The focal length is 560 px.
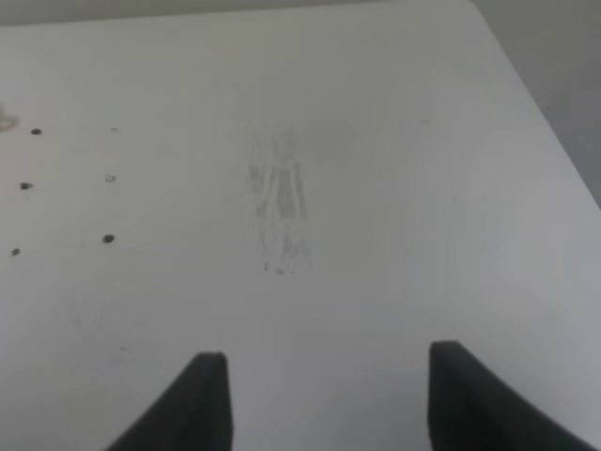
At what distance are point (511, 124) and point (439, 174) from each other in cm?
10.2

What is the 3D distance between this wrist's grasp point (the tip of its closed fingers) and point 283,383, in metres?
0.261

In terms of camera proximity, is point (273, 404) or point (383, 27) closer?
point (273, 404)

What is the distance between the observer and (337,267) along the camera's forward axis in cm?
43.1

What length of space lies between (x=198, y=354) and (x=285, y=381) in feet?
0.201

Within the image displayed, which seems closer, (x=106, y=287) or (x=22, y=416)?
(x=22, y=416)

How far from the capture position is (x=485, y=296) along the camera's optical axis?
414mm

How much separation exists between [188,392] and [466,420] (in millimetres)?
47

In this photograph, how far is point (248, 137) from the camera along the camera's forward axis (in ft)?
1.726

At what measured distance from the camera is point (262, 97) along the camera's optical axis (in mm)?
566

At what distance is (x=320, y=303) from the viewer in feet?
1.345

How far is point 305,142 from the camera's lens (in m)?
0.523

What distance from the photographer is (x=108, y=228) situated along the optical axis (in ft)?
1.494

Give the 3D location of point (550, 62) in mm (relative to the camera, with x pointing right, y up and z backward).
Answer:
(284, 188, -645)

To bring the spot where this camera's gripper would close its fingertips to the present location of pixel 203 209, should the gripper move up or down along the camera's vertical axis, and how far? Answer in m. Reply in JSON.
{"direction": "up", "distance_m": 0.047}

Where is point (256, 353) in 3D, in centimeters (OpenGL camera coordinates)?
(-2.8, -8.4, -38.4)

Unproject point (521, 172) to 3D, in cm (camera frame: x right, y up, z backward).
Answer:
(19.4, 4.9, -49.7)

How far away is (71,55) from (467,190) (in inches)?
17.12

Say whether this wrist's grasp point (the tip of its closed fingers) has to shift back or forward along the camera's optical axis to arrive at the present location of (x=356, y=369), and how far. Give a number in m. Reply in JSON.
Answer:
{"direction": "forward", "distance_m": 0.257}

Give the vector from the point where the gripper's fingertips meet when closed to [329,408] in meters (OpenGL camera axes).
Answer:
(0.015, -0.083, -0.240)

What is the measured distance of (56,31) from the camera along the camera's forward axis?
0.644 m

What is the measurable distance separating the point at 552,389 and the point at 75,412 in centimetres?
30.4

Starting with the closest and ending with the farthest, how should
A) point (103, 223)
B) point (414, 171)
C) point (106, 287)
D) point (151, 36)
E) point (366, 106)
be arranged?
point (106, 287), point (103, 223), point (414, 171), point (366, 106), point (151, 36)

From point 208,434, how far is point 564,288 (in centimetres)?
38.3

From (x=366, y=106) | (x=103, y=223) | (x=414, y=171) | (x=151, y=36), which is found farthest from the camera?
(x=151, y=36)

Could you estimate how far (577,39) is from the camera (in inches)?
24.34
